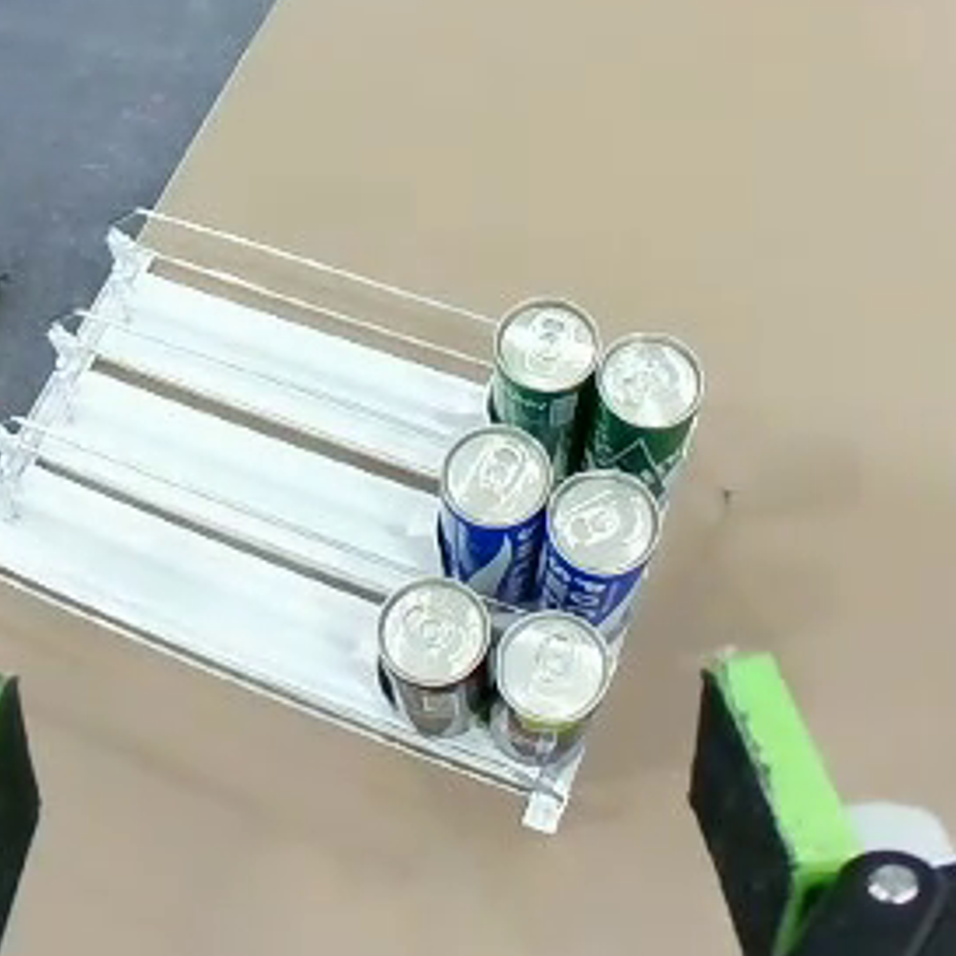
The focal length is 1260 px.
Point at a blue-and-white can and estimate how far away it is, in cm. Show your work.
Location: (495, 478)
Edges: (441, 507), (545, 520)
Size in pixels = sqrt((545 - 441)^2 + (520 - 507)^2) = 105 px
True size ≈ 4.8 cm
Depth = focal length * true size / size in pixels = 1260 * 4.8 / 105 = 57.6 cm
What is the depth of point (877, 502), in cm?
69.6
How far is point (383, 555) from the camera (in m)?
0.695
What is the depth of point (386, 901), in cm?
60.0
